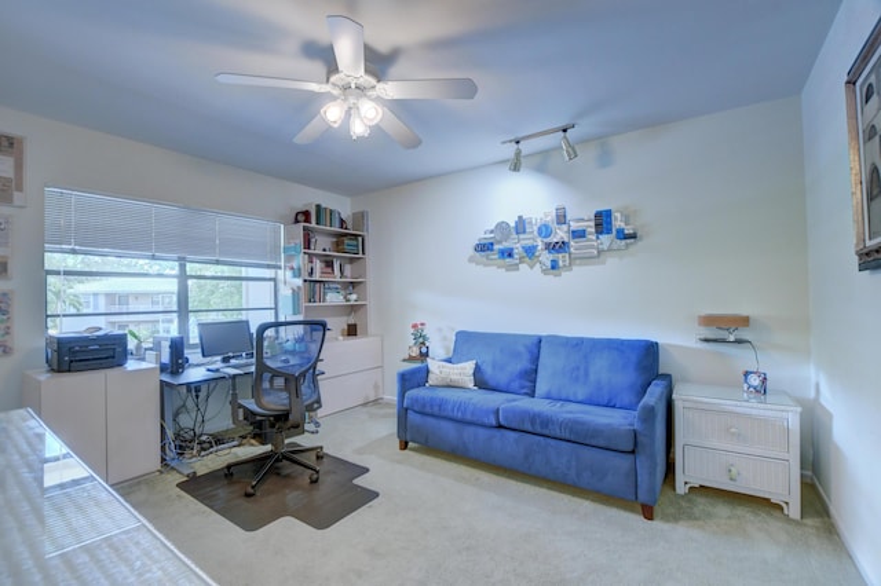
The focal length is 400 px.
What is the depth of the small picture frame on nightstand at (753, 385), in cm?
245.3
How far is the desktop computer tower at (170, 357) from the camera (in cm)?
312.1
